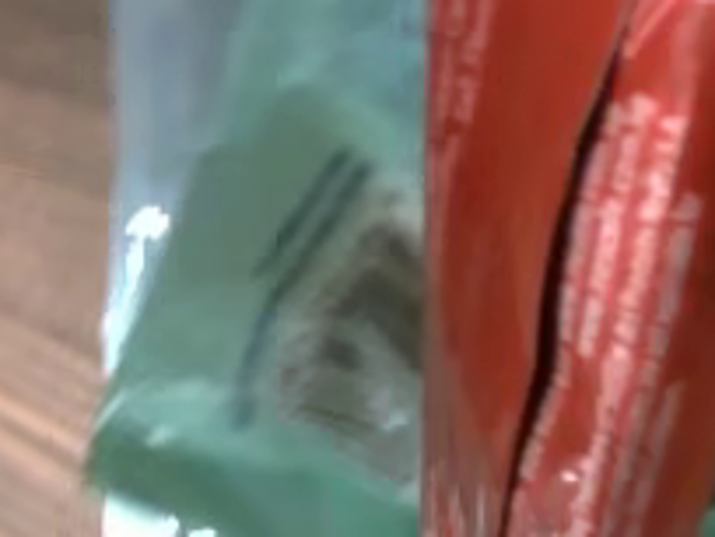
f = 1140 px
sensor-to-spot at pixel (x=243, y=496) distance = 107 mm
sensor-to-spot at pixel (x=559, y=377) distance = 62 mm
sensor-to-spot at pixel (x=85, y=156) distance = 165 mm
sensor-to-spot at pixel (x=324, y=29) distance = 101 mm
sensor-to-spot at pixel (x=215, y=282) distance = 103 mm
sensor-to-spot at pixel (x=306, y=142) distance = 101 mm
range to the spot at pixel (x=643, y=461) = 60 mm
